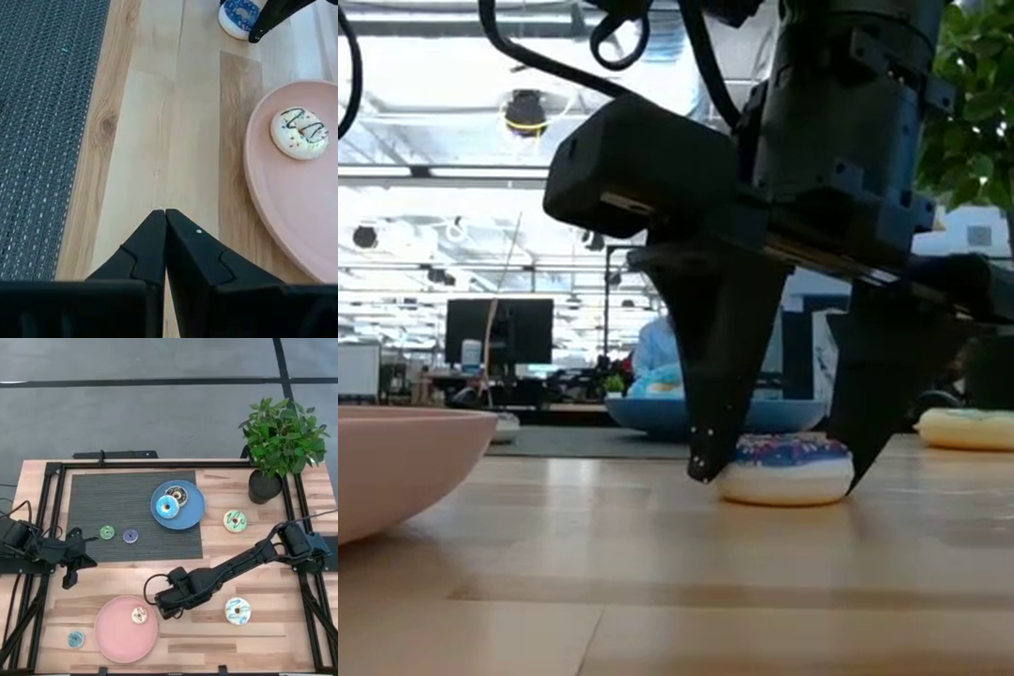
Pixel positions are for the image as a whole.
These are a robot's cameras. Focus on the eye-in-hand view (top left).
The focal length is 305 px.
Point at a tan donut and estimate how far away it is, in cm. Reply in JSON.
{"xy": [303, 132], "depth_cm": 27.0}
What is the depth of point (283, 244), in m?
0.222
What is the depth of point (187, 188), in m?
0.242
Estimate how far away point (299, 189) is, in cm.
26.7
